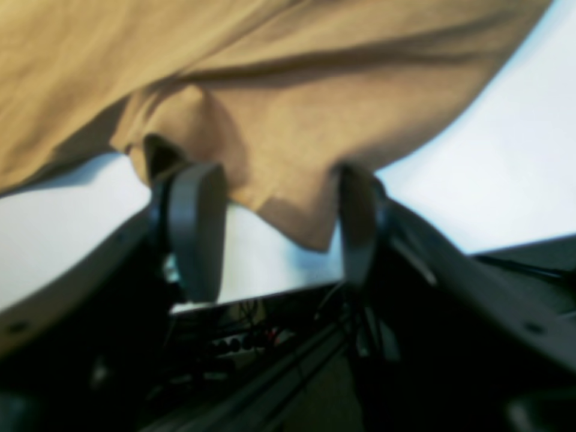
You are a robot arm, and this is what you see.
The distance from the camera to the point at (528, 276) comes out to 66.6 centimeters.
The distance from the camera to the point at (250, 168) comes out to 14.4 centimeters.
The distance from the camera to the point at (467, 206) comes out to 11.1 centimeters.
